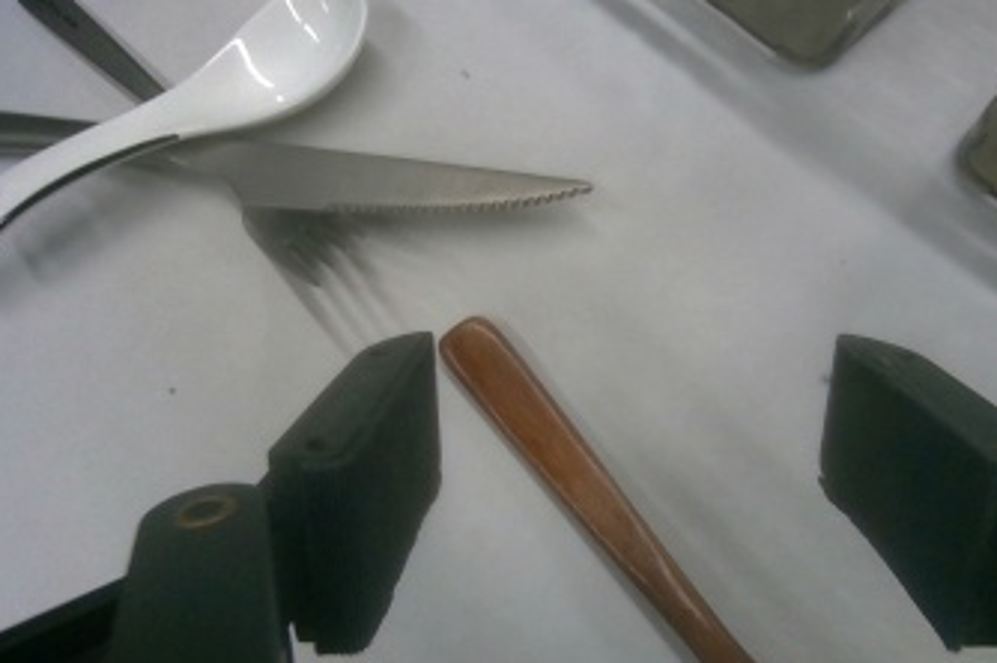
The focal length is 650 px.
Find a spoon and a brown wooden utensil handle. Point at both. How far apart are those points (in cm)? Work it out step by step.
Spoon: pixel (291, 55), depth ~ 19.2 cm
Brown wooden utensil handle: pixel (482, 359), depth ~ 16.4 cm
Offset in the image plane ~ 10.8 cm
Depth offset = 19.2 - 16.4 = 2.8 cm
Straight-line distance = sqrt(offset in the image plane**2 + depth offset**2) = sqrt(10.8**2 + 2.8**2) = 11.2 cm
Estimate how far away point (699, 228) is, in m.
0.18
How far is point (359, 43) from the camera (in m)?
0.19
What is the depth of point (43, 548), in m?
0.16
